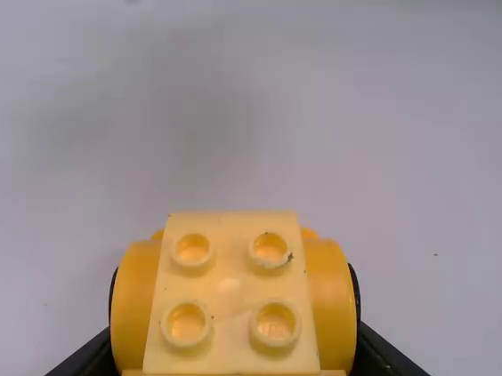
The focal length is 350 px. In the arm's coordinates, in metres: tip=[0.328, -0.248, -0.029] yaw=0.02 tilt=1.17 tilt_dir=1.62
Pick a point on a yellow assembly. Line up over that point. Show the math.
Yellow assembly: pixel (230, 311)
Going straight down, the gripper lands at: (234, 342)
Gap right in the picture ≈ 0.002 m
Gap up in the picture ≈ -0.007 m (measured parallel to the ground, though from here the point appears above the landing spot)
Picture right, in the arm's axes = (cos(yaw), sin(yaw)) = (cos(0.02), sin(0.02)) = (1.000, 0.020)
Picture up, in the arm's axes = (-sin(yaw), cos(yaw)) = (-0.020, 1.000)
Move = gap right * picture right + gap up * picture up = 0.002 * (1.000, 0.020) + (-0.007) * (-0.020, 1.000) = (0.002, -0.007) m
New position = tip + move = (0.328, -0.248) + (0.002, -0.007) = (0.330, -0.255) m
Distance to move = sqrt(0.002^2 + (-0.007)^2) = 0.007 m
Lined up before the move (within 0.02 m)? 0.007 < 0.02, so yes
